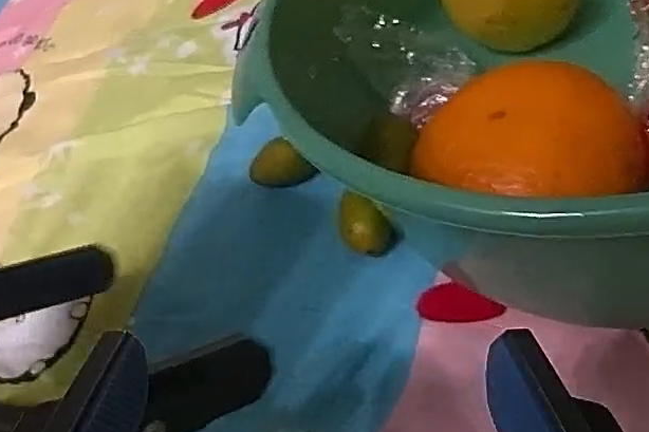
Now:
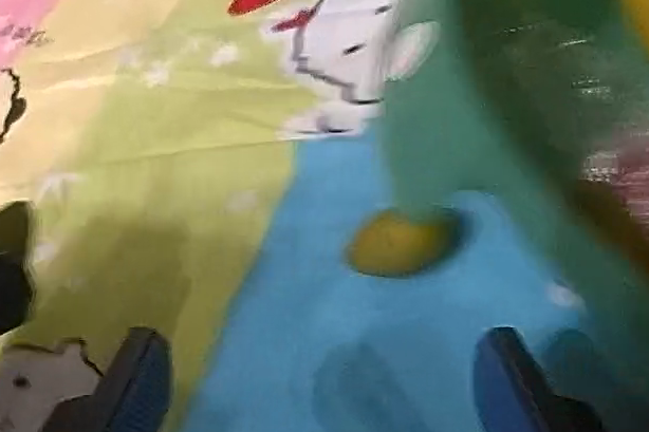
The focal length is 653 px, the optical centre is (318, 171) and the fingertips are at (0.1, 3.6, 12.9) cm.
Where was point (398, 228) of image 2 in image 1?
[282, 153]
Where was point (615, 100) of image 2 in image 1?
[418, 61]
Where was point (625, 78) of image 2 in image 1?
[444, 46]
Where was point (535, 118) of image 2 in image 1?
[359, 78]
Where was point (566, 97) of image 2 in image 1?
[380, 62]
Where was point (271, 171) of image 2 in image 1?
[214, 126]
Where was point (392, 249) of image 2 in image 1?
[279, 167]
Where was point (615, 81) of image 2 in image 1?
[429, 49]
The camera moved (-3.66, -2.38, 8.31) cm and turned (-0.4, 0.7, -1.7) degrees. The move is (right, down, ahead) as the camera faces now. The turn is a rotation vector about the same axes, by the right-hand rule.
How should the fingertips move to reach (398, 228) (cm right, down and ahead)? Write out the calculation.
Match in image 1: (282, 153)
Lens distortion: small
Without the rotation = (282, 153) rotated by (0.4, -0.7, 1.7) degrees = (275, 147)
Disparity in x = 275 − 398 = -123 px
Pixels from centre = 275 − 318 = -43 px
Depth = (focal length × move right − pixels from centre × move ahead) ÷ disparity = (653 × (-3.66) − (-43) × 8.31) ÷ (-123) = (-2389.98 − (-357.33)) ÷ (-123) = -2032.65 ÷ (-123) = 16.5 cm
Right of the camera = (x − centre x) × depth ÷ focal length = (398 − 318) × 16.5 ÷ 653 = 2.0 cm
Down from the camera = (y − centre y) × depth ÷ focal length = (228 − 171) × 16.5 ÷ 653 = 1.4 cm
From the fingertips = (right, down, depth) − fingertips = (2.0, 1.4, 16.5) − (0.1, 3.6, 12.9) = (1.9, -2.2, 3.6) cm
Between the fingers? no
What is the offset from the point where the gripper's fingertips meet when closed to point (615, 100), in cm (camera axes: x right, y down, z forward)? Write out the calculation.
Match in image 1: (418, 61)
Lens distortion: too large to triangulate
Depth by eye ≈ 14.8 cm
Right of the camera ≈ 7.3 cm
Down from the camera ≈ -1.7 cm
From the fingertips = (right, down, depth) − fingertips = (7.3, -1.7, 14.8) − (0.1, 3.6, 12.9) = (7.2, -5.3, 1.9) cm
Between the fingers? no
